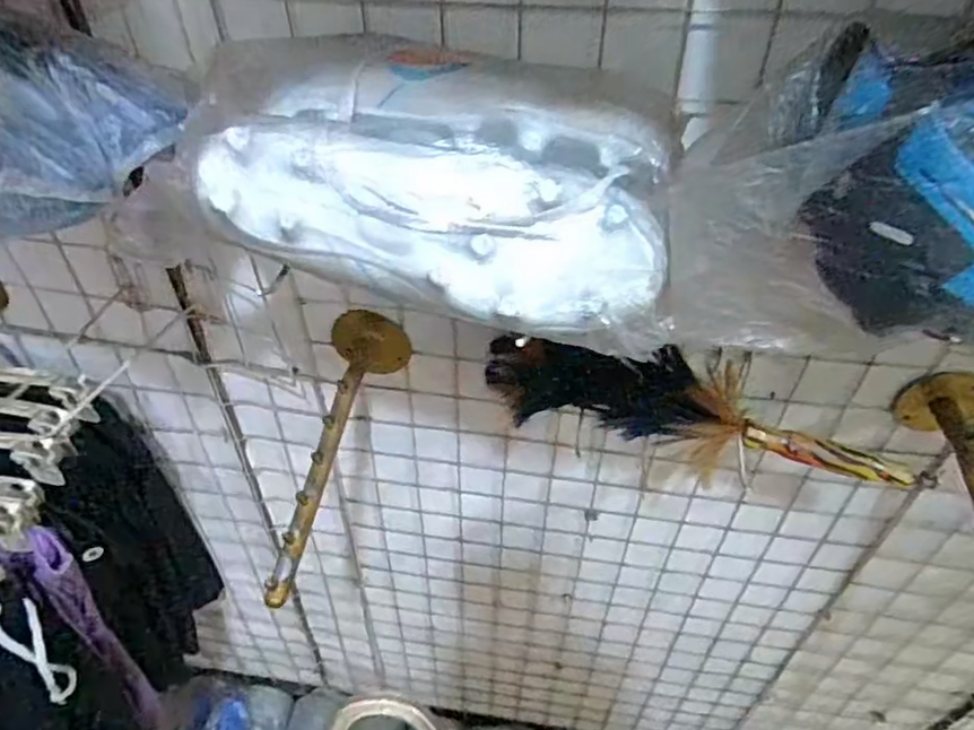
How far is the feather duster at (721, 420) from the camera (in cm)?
50.9
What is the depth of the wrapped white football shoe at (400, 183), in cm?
33.8
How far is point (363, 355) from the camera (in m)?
0.502
